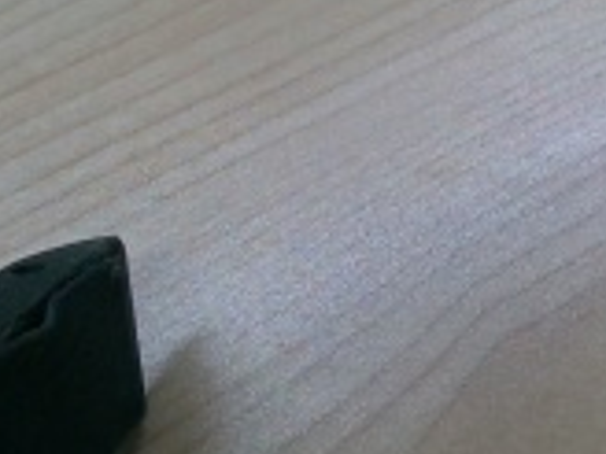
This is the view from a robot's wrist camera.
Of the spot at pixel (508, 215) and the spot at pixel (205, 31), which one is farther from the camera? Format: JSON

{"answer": "spot at pixel (205, 31)"}

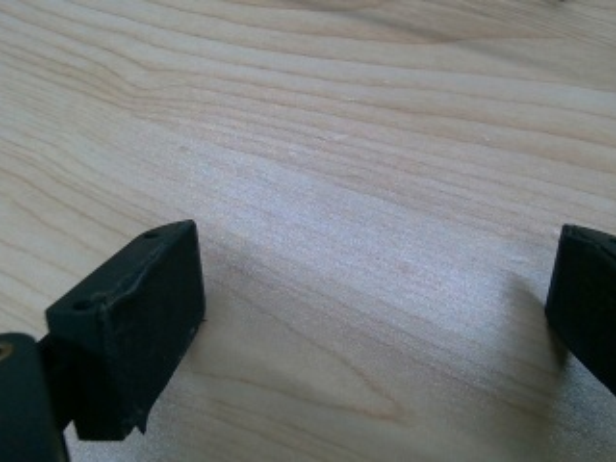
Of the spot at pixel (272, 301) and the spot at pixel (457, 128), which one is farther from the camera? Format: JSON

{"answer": "spot at pixel (457, 128)"}

